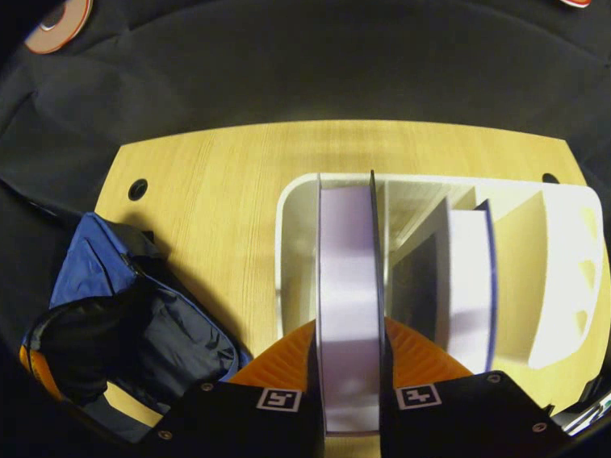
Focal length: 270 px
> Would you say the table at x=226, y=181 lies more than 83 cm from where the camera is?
no
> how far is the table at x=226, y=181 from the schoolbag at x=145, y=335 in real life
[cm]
approximately 32.7 cm
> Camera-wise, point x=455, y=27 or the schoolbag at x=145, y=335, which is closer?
point x=455, y=27
